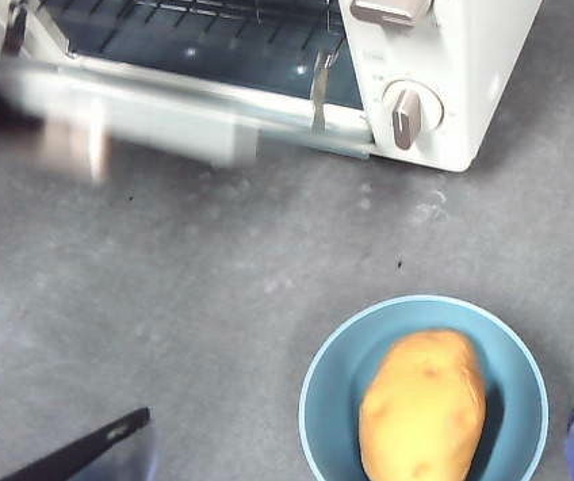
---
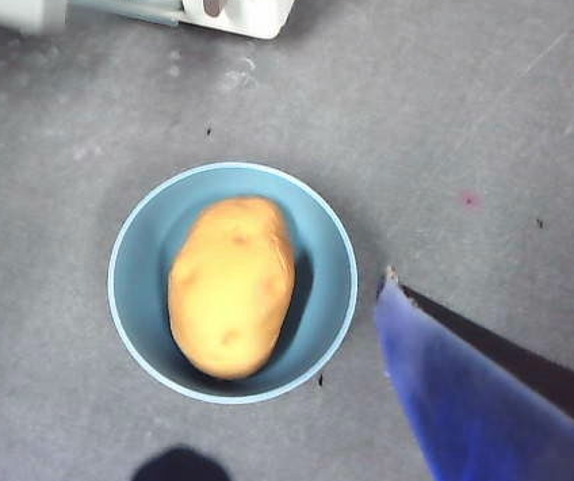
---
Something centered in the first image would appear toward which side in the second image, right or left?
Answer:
Left
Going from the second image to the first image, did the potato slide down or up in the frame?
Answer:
Down
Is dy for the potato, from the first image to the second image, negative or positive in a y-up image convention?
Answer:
Positive
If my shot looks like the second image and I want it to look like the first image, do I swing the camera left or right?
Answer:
Left
